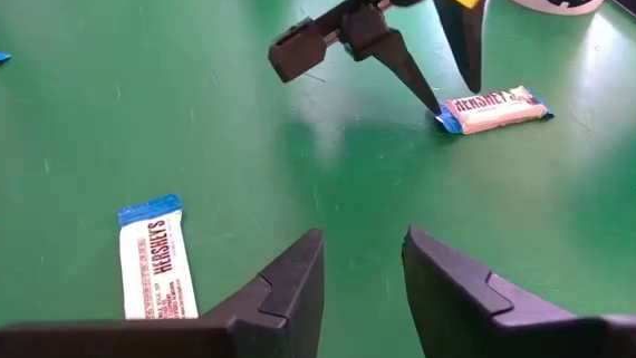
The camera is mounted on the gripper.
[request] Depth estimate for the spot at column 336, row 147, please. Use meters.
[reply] From the lens, the spot at column 336, row 147 is about 0.242m away.
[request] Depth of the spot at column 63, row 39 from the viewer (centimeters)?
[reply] The depth of the spot at column 63, row 39 is 31.2cm.
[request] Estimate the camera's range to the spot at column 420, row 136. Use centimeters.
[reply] Measured from the camera, the spot at column 420, row 136 is 24.9cm away.
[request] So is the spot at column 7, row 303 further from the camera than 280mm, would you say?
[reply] no
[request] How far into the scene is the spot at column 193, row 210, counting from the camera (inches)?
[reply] The spot at column 193, row 210 sits 8.3in from the camera.
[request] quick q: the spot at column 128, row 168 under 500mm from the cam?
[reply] yes
